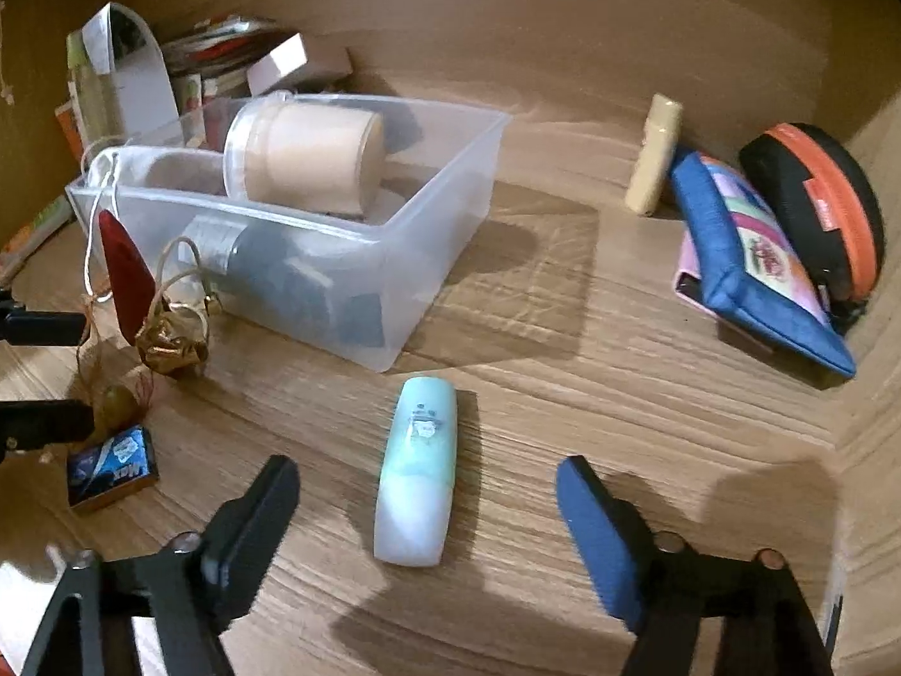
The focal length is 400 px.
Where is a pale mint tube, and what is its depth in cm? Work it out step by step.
Pixel: (418, 473)
Edges: (381, 466), (455, 476)
Size in the image = √((455 - 381)² + (476 - 466)²) = 75 px
Actual size ≈ 2.5 cm
Distance from the camera = focal length × actual size / size in the image = 400 × 2.5 / 75 = 13.3 cm
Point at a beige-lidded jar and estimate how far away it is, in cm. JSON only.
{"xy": [306, 156], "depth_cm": 15.0}
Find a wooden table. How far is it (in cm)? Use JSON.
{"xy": [562, 384], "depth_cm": 16.7}
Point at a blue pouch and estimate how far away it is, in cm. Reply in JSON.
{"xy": [754, 268], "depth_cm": 14.3}
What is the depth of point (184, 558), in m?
0.061
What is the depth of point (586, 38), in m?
0.219
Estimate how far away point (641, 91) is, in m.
0.234
